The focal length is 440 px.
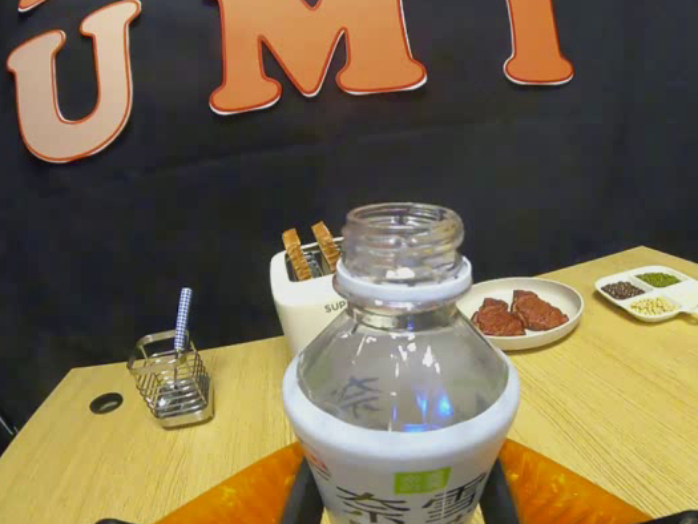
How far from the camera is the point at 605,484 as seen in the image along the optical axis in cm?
26.0

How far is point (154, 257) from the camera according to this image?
66.5 cm

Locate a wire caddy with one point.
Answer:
(174, 379)

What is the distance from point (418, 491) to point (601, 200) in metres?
0.857

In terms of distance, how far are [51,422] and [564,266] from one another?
93.2 centimetres

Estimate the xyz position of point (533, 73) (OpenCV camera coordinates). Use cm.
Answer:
(32.6, -39.6, 67.2)

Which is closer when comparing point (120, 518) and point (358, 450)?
point (358, 450)

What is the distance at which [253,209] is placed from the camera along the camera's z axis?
26.20 inches

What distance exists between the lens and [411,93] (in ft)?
2.139

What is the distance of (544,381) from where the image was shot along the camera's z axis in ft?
1.379

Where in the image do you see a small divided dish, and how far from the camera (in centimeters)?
(656, 291), 52.5 centimeters

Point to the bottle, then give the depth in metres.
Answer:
(400, 426), 0.089 metres

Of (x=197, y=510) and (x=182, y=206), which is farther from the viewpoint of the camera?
(x=182, y=206)

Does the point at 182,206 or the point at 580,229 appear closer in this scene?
the point at 182,206

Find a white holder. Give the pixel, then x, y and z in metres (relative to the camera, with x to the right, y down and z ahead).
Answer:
[303,299], at (-0.041, 0.039, 0.386)

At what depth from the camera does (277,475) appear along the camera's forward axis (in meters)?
0.119

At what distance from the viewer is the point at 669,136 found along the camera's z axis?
75.5cm

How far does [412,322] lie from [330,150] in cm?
60.4

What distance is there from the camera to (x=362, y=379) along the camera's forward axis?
95 millimetres

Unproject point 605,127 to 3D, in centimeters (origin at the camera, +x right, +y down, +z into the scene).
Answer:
(50.5, -31.4, 72.4)

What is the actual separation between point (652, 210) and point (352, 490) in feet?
3.232
